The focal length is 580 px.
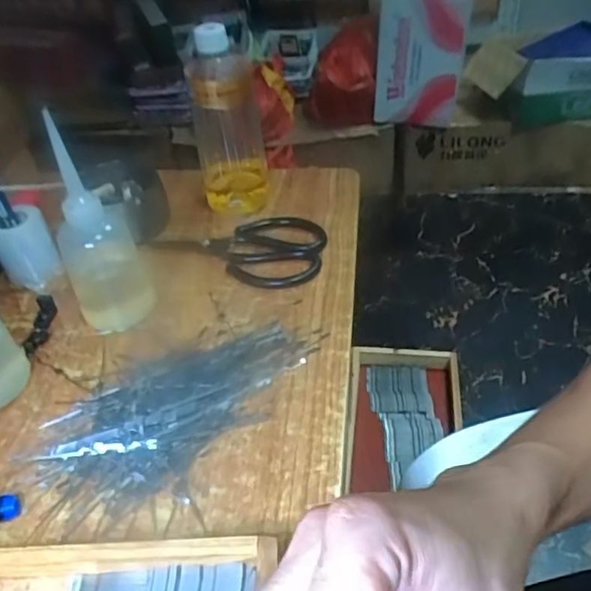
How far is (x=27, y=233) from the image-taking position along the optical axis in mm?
552

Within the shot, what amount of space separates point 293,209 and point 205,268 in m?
0.13

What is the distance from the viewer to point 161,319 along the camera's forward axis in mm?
513

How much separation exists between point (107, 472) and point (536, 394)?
116.5cm

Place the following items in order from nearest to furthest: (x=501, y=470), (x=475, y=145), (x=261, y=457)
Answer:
(x=501, y=470), (x=261, y=457), (x=475, y=145)

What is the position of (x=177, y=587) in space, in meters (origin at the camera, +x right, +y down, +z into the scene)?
(-0.067, 0.166, 0.329)

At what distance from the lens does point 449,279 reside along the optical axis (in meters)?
1.67

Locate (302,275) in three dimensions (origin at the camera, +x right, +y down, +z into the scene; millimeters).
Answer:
(7, -18, 537)

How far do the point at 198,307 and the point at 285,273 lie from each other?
90mm

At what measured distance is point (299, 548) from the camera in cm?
21.8

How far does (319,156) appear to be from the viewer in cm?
187.8

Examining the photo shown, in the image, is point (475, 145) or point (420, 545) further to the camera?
point (475, 145)

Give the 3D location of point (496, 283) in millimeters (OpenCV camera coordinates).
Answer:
(575, -35, 1657)

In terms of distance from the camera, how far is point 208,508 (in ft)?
1.23

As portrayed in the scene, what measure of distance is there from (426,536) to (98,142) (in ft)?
7.13

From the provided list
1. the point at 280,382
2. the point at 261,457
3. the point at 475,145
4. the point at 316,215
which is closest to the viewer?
the point at 261,457

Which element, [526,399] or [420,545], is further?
[526,399]

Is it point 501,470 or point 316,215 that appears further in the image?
point 316,215

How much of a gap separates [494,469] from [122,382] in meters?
0.30

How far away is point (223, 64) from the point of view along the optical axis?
1.895 ft

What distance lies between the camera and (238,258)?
1.871 feet

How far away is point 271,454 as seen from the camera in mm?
404

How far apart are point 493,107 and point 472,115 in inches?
3.21
